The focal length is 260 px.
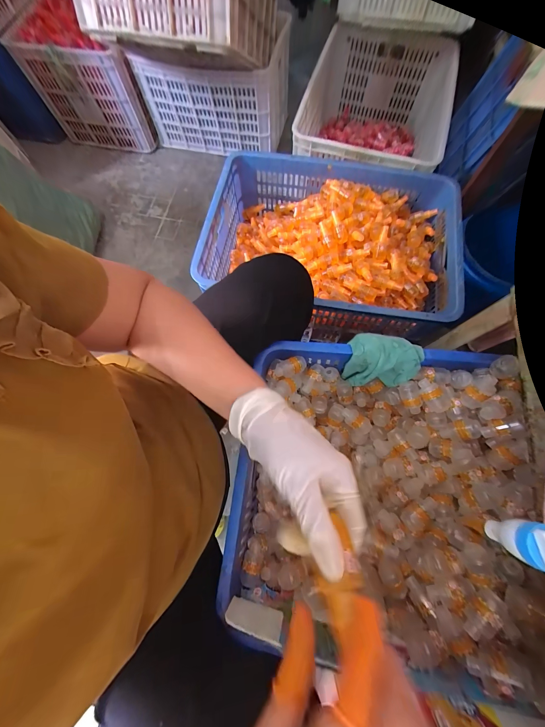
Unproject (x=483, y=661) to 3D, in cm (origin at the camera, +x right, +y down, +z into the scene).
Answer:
(23.4, 33.2, 29.3)

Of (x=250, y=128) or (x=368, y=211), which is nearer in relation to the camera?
(x=368, y=211)

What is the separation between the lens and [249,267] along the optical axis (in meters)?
0.473

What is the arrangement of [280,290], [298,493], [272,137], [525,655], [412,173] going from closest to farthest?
[298,493], [525,655], [280,290], [412,173], [272,137]

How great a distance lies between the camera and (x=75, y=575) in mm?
169

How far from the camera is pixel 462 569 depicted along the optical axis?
0.349 m

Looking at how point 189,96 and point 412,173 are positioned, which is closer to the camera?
point 412,173

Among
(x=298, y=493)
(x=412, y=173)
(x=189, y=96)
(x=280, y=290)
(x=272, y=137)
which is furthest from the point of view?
(x=272, y=137)

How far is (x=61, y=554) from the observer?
0.163 meters

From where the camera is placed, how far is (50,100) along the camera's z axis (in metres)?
0.997

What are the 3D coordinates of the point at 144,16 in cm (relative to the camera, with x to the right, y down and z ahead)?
(-30.9, -83.3, 63.4)

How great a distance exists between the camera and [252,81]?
84.4 cm

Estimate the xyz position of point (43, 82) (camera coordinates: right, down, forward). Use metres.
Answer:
(-0.820, -1.005, 0.942)

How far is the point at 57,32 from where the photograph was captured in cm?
90.2

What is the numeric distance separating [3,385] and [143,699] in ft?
1.257

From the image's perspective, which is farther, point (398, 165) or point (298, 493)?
point (398, 165)

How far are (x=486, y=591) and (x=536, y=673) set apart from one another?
0.248ft

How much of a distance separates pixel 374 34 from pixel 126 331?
1307 mm

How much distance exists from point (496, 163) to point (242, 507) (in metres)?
0.971

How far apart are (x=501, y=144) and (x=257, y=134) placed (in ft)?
2.661

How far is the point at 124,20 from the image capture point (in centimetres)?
64.8

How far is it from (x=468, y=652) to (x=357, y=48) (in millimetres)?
1568

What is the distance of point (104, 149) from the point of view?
1121 mm
